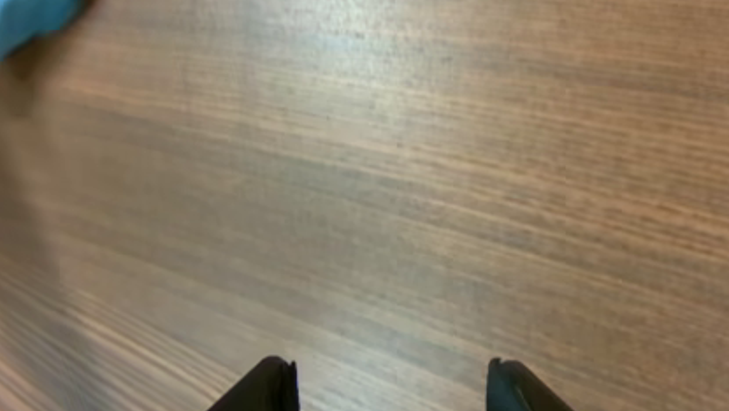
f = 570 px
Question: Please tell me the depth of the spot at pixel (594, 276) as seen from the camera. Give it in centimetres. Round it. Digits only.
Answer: 21

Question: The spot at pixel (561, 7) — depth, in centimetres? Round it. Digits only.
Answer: 20

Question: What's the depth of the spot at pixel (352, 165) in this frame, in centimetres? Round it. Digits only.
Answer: 26

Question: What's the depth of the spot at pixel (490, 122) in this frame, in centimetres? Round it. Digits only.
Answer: 22

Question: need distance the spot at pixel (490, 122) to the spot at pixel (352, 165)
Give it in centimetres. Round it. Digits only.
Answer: 7

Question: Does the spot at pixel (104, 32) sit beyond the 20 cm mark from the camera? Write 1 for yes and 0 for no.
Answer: 1

